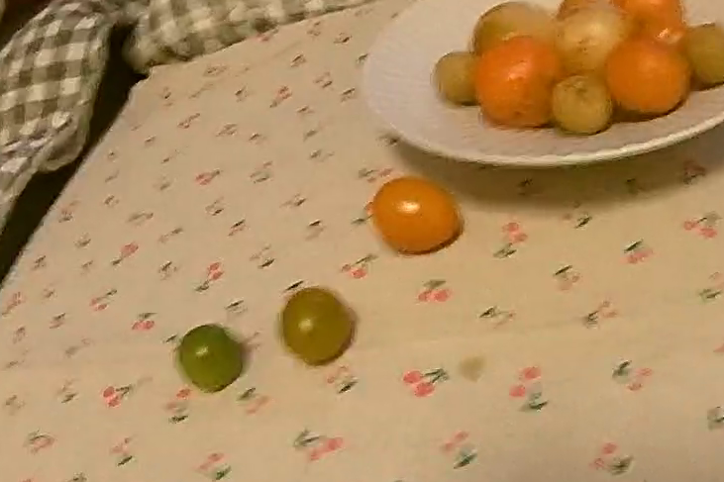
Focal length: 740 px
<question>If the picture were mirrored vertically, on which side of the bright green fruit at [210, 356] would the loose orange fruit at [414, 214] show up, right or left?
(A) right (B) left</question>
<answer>(A)</answer>
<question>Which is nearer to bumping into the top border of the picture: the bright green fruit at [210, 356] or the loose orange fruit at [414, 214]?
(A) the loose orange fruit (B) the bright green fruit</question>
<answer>(A)</answer>
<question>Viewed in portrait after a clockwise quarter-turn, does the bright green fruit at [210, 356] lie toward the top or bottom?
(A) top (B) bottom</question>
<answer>(A)</answer>
